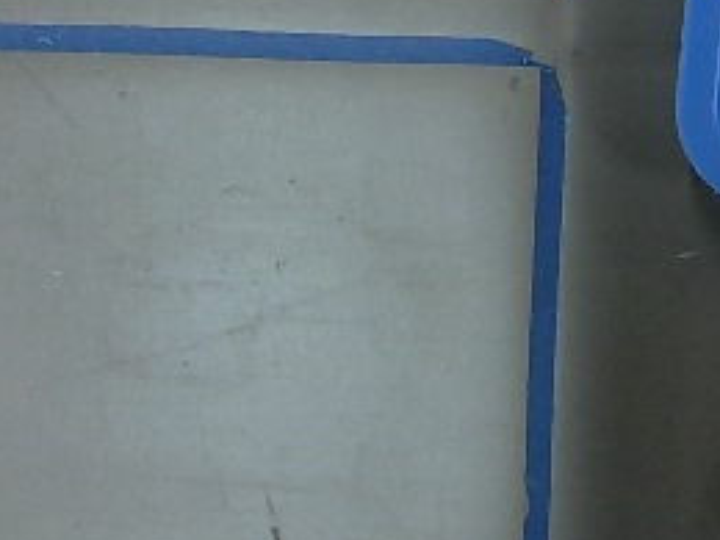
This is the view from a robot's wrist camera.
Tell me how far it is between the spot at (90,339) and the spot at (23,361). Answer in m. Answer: It comes to 0.028 m.
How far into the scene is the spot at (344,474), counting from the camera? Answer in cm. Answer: 51.5 cm from the camera.
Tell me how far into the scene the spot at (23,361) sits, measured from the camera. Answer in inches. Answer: It's roughly 20.5 in from the lens.
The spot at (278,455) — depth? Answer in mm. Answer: It's 517 mm away.
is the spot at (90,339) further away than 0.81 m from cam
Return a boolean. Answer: False
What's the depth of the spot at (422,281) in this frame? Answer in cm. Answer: 49.1 cm from the camera.
